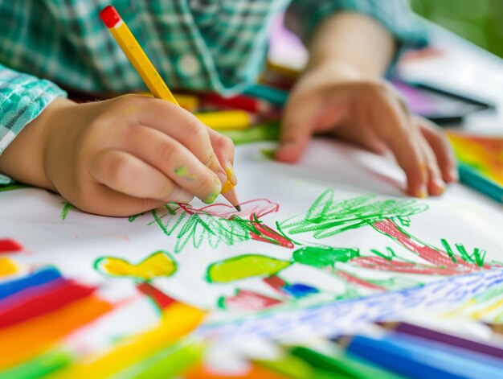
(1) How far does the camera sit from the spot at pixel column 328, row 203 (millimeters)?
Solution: It's roughly 480 millimeters from the lens.
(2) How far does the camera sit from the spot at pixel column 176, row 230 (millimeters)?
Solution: It's roughly 428 millimeters from the lens.
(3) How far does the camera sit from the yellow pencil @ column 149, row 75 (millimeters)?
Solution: It's roughly 429 millimeters from the lens.
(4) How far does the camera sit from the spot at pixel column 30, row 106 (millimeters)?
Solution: It's roughly 458 millimeters from the lens.
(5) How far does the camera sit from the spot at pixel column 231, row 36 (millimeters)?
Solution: It's roughly 634 millimeters from the lens.
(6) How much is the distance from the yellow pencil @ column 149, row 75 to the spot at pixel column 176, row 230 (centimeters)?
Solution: That's roughly 7.8 centimeters.
